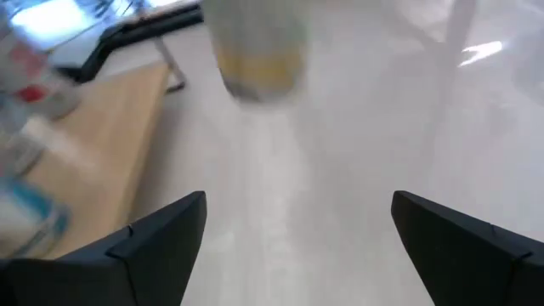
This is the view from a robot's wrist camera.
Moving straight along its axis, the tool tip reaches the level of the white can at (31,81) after 231 millimeters.
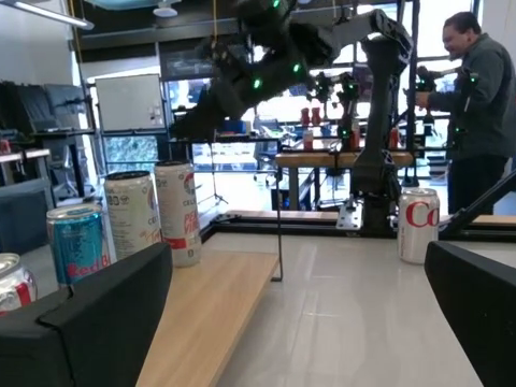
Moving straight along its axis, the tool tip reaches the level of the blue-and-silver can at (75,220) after 221 millimeters.
